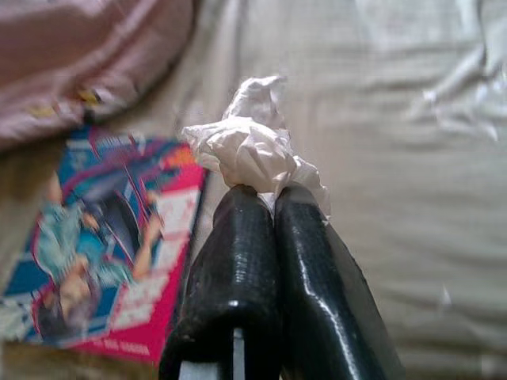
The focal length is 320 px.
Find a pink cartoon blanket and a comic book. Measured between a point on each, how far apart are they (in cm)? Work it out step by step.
Pink cartoon blanket: at (74, 55), depth ≈ 34.7 cm
Comic book: at (93, 285), depth ≈ 27.9 cm
Difference in the image plane ≈ 23.9 cm
Depth difference = 34.7 − 27.9 = 6.8 cm
Total distance = √(difference in the image plane² + depth difference²) = √(23.9² + 6.8²) = 24.8 cm
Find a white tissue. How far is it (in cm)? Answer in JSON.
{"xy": [245, 146], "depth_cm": 9.1}
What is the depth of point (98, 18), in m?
0.34
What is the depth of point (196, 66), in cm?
38.8
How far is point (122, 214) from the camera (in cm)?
30.5
